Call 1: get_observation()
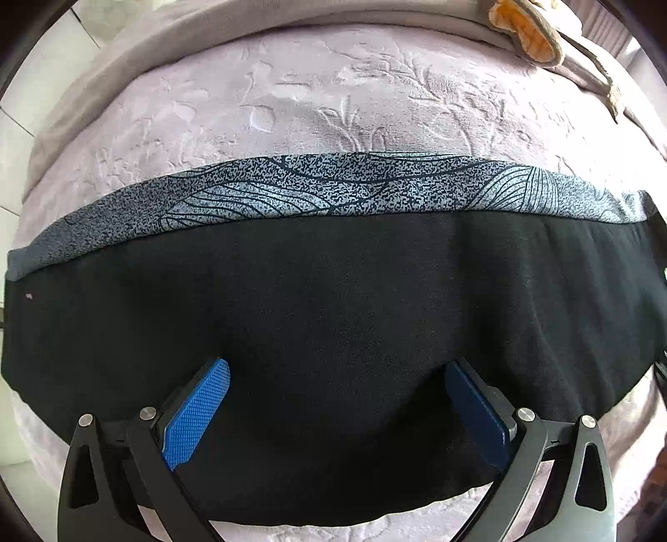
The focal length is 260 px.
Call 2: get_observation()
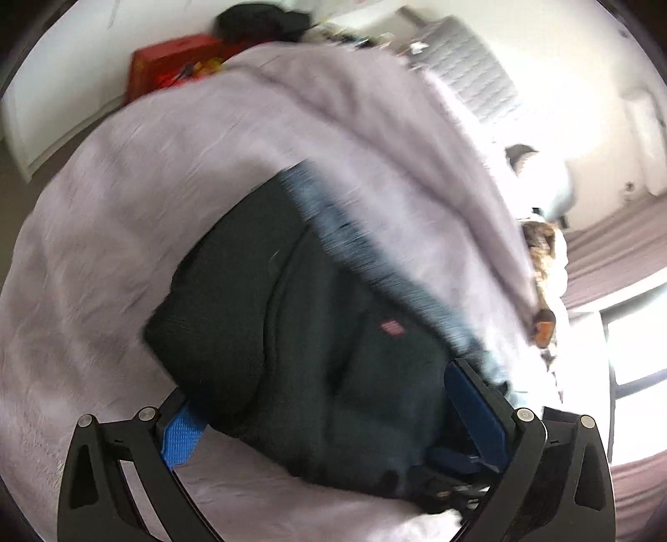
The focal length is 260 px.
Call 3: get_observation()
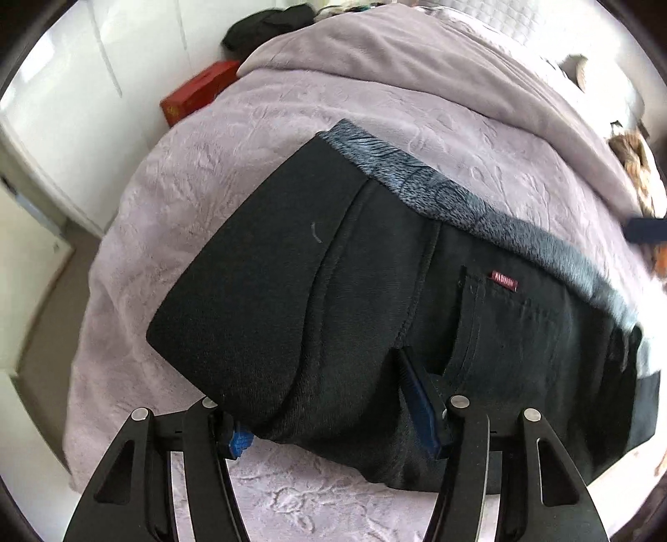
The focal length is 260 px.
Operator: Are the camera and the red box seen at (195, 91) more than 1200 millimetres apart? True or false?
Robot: False
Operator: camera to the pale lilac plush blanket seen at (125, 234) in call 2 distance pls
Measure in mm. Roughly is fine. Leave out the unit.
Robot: 97
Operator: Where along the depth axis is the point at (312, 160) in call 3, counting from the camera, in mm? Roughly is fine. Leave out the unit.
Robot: 126
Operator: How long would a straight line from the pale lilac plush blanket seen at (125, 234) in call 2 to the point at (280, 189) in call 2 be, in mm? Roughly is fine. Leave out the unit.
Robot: 93
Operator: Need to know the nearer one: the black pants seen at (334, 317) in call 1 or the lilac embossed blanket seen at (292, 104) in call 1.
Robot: black pants
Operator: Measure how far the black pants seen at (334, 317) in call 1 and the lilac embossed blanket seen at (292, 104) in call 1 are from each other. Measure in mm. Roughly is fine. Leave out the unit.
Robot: 130
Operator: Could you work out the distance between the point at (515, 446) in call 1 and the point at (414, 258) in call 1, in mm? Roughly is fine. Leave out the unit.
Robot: 86
